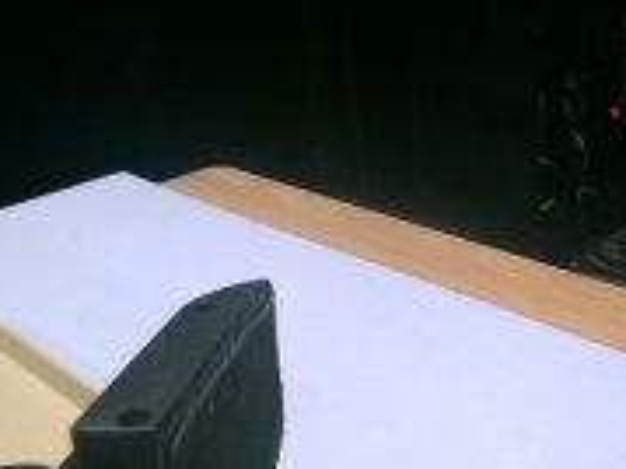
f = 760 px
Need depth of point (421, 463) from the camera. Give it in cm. approximately 33 centimeters
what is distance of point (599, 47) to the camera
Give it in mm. approximately 1919 millimeters
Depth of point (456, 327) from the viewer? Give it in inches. approximately 17 inches
